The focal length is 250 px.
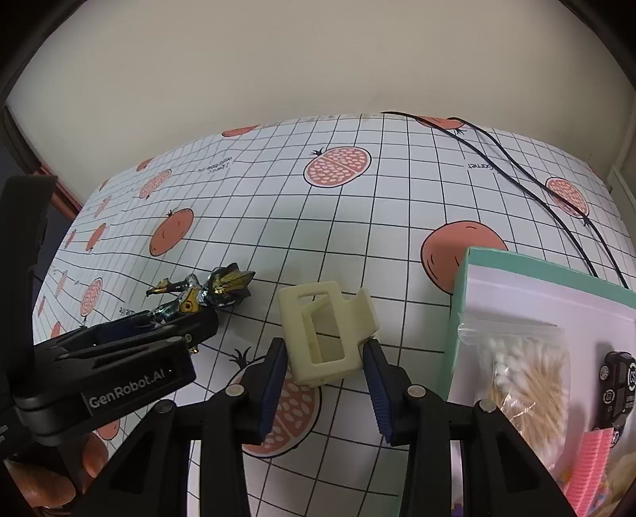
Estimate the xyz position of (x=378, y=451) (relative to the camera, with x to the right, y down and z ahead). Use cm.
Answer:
(3.0, 9.1, 10.5)

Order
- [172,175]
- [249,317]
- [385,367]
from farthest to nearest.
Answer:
[172,175], [249,317], [385,367]

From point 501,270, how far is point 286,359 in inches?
5.13

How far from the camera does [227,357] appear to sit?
15.0 cm

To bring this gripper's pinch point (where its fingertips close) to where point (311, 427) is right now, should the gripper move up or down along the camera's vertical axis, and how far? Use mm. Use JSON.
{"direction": "down", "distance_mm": 46}

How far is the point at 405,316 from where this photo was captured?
0.138 metres

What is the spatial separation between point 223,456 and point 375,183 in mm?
208

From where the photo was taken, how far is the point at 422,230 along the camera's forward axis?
0.534 feet

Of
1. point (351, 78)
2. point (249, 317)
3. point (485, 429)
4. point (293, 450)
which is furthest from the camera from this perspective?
point (351, 78)

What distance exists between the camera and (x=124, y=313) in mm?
194

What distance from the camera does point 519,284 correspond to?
4.60 inches

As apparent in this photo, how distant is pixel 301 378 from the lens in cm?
10.7

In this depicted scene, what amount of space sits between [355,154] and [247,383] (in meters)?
0.224

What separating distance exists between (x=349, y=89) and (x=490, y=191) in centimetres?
25.0

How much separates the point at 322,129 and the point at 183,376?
0.954 feet

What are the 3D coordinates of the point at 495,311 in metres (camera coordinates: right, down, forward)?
(0.104, 0.018, 0.120)

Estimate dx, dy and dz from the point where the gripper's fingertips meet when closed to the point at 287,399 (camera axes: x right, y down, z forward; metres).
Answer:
(-0.021, 0.032, 0.000)

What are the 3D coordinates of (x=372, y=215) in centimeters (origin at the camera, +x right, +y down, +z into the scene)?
(3.8, -5.0, 17.9)

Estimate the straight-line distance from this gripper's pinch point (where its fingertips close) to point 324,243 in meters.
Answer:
0.078

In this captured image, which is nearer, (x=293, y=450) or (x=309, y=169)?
(x=293, y=450)

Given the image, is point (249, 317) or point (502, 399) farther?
point (249, 317)

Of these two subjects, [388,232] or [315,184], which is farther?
[315,184]

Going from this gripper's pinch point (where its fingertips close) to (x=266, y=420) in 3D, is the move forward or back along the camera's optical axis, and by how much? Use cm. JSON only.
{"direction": "back", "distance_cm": 5.9}

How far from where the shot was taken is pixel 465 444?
0.193 feet

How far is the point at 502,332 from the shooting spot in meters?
0.089

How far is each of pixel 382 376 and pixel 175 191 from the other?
0.337m

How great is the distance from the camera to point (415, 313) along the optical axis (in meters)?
0.137
